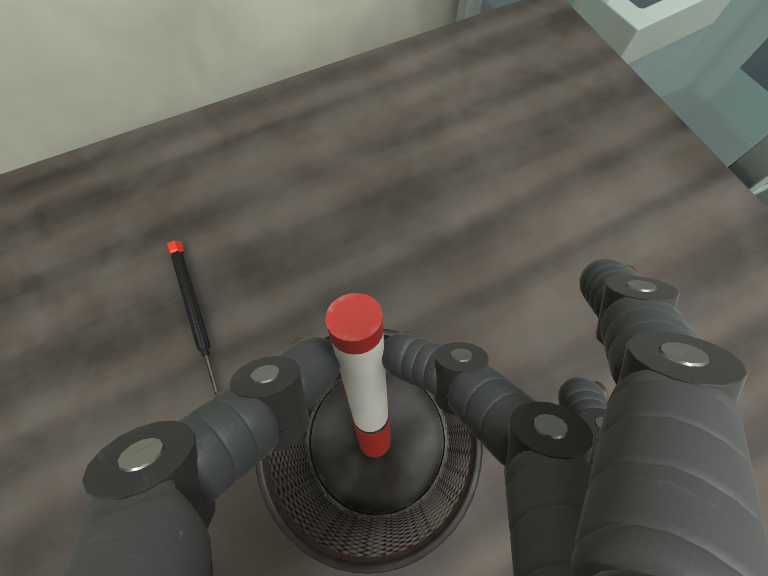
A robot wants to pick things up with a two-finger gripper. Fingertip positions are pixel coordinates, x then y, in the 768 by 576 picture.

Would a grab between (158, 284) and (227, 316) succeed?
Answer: No

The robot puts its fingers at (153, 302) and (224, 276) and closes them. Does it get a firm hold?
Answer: Yes

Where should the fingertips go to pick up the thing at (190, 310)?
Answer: [[173, 323], [218, 305]]

